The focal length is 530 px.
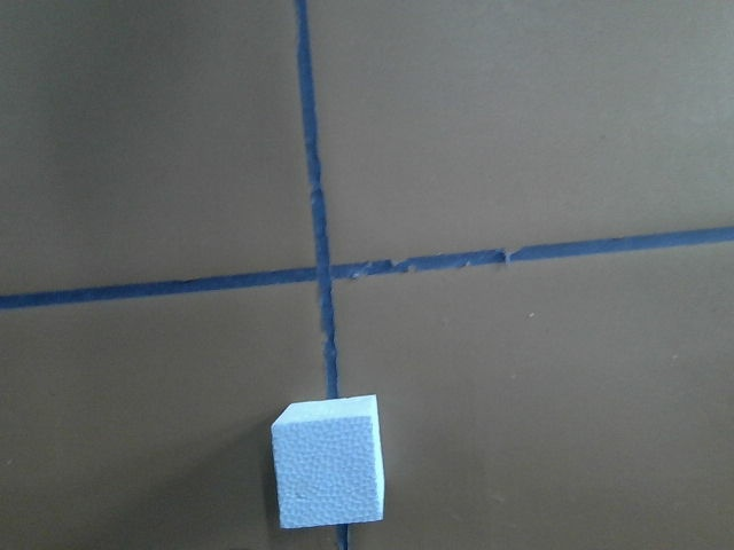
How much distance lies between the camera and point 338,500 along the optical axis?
11.79 inches

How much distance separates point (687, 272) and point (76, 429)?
0.434 meters

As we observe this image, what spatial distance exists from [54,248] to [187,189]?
0.338 ft

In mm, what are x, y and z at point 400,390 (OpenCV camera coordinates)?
(22, 80, 363)

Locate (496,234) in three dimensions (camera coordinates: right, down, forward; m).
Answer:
(0.088, -0.027, 0.364)

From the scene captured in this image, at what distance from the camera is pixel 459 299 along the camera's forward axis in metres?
0.364

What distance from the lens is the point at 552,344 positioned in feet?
1.185

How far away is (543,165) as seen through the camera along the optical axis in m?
0.365

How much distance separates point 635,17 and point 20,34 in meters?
0.435

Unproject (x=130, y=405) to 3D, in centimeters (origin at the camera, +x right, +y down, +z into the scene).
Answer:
(-16.6, 9.2, 36.8)

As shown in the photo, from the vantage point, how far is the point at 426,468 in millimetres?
361

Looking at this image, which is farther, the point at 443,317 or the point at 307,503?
the point at 443,317

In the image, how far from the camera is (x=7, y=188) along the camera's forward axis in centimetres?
37.5

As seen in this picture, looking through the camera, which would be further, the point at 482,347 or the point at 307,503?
the point at 482,347

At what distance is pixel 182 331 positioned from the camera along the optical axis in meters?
0.369

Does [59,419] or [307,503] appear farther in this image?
[59,419]

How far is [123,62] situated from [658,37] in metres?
0.374

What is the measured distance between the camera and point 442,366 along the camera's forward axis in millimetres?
363

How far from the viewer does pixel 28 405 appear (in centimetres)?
37.0

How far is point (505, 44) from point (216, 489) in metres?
0.367

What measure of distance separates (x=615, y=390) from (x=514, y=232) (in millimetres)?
127
